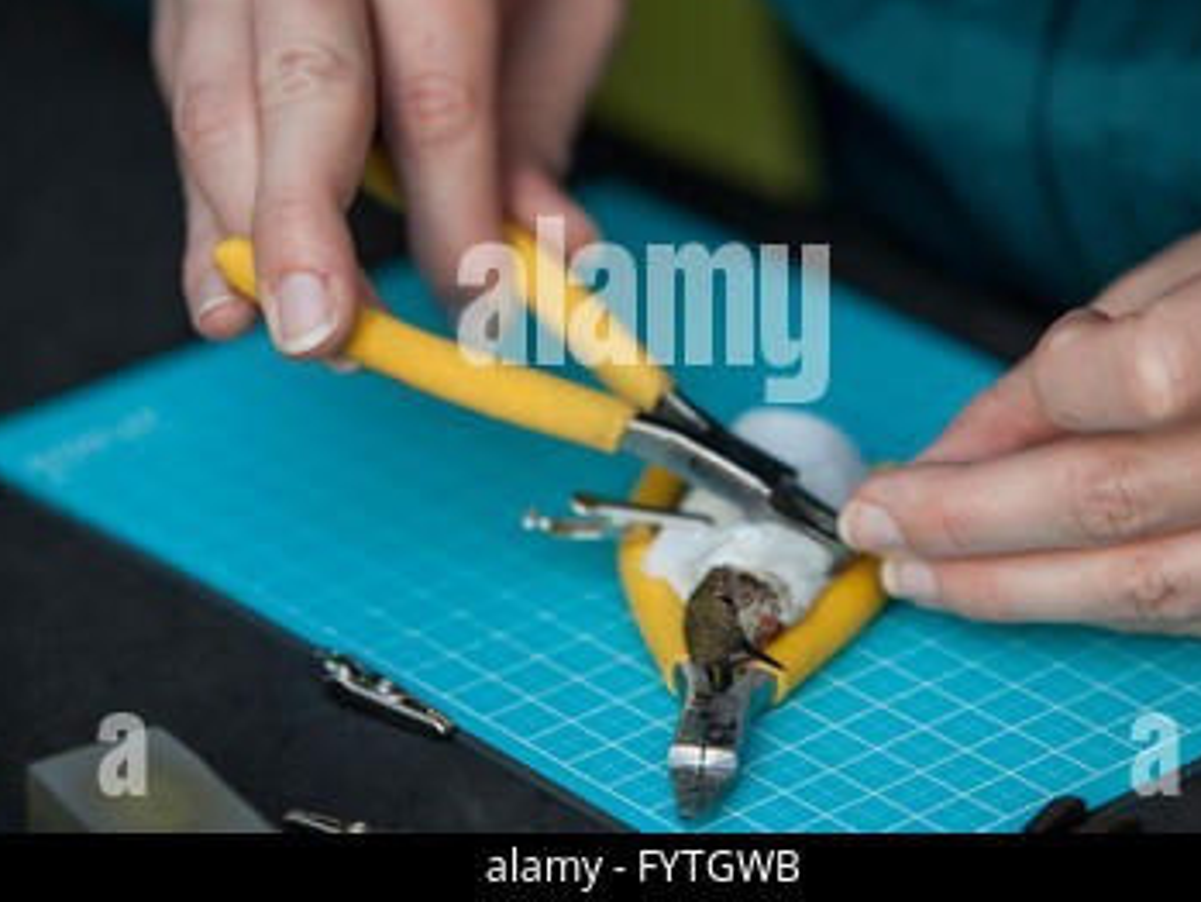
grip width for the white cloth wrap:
0.030 m
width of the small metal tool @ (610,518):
0.007 m
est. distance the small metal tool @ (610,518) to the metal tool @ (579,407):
0.022 m
